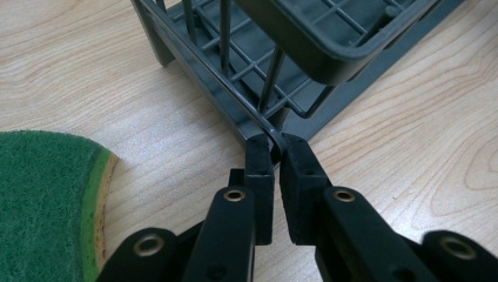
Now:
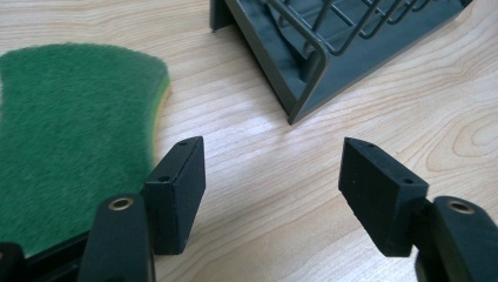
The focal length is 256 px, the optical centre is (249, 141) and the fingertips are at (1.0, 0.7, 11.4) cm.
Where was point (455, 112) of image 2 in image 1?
[469, 129]
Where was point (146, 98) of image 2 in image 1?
[70, 199]
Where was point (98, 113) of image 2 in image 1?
[9, 235]
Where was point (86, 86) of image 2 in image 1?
out of view
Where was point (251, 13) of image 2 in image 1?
[195, 59]
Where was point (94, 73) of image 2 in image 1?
[2, 178]
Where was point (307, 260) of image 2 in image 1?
out of view
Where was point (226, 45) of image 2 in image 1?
[180, 82]
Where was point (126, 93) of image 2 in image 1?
[43, 200]
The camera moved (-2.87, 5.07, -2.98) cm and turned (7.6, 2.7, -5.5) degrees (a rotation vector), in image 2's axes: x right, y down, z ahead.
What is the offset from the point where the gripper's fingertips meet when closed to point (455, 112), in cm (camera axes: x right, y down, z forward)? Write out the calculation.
Match in image 1: (469, 129)
Lens distortion: small
With the camera's turn undone = (469, 129) rotated by (-7.6, -2.7, 5.5) degrees = (449, 183)
Parallax in y = 183 − 112 = 71 px
Pixels from centre = 183 − 141 = 42 px
Depth = (focal length × move down − pixels from centre × move ahead) / parallax = (256 × 5.07 − 42 × (-2.98)) / 71 = (1297.92 − (-125.16)) / 71 = 1423.08 / 71 = 20.0 cm
Right of the camera ≈ 16.3 cm
Down from the camera ≈ -2.3 cm
Offset = (right, down, depth) − fingertips = (16.3, -2.3, 20.0) − (1.0, 0.7, 11.4) = (15.3, -3.0, 8.6) cm
Between the fingers? no
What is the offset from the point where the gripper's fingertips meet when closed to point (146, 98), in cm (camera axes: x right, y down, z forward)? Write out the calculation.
Match in image 1: (70, 199)
Lens distortion: small
With the camera's turn undone = (70, 199) rotated by (-7.6, -2.7, 5.5) degrees = (38, 219)
Parallax in y = 219 − 98 = 121 px
Pixels from centre = 219 − 141 = 78 px
Depth = (focal length × move down − pixels from centre × move ahead) / parallax = (256 × 5.07 − 78 × (-2.98)) / 121 = (1297.92 − (-232.44)) / 121 = 1530.36 / 121 = 12.6 cm
Right of the camera = (x − centre x) × depth / focal length = (146 − 249) × 12.6 / 256 = -5.1 cm
Down from the camera = (y − centre y) × depth / focal length = (98 − 141) × 12.6 / 256 = -2.1 cm
Offset = (right, down, depth) − fingertips = (-5.1, -2.1, 12.6) − (1.0, 0.7, 11.4) = (-6.1, -2.8, 1.2) cm
Between the fingers? no
